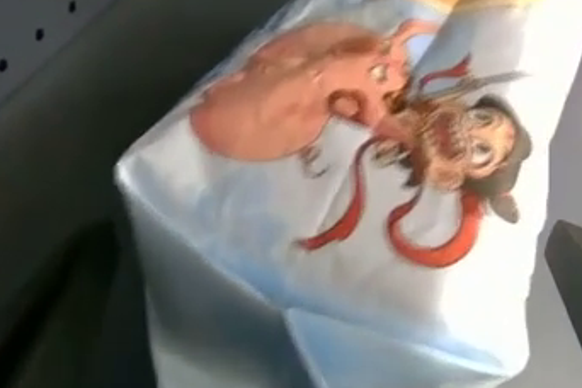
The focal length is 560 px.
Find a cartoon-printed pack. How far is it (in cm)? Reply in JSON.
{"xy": [334, 184], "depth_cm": 9.4}
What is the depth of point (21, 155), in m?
0.23
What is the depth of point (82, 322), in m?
0.11
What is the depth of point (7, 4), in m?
0.24
